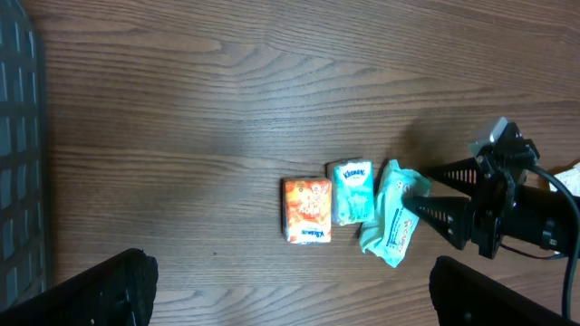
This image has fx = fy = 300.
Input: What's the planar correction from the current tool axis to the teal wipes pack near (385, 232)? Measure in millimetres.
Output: Right by 116 mm, down by 165 mm.
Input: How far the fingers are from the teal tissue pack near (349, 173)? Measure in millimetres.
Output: 255 mm.
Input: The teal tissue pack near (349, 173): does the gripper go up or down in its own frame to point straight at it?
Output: Down.
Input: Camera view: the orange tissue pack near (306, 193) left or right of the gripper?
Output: Right.
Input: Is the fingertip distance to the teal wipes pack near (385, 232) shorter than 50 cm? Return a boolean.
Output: True
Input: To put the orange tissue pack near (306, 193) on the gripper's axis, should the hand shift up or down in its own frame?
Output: Down.
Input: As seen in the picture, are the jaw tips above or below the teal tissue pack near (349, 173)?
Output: Below.
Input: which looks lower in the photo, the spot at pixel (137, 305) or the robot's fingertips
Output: The spot at pixel (137, 305).
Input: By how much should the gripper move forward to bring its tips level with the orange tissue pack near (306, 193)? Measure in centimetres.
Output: 21.0 cm.
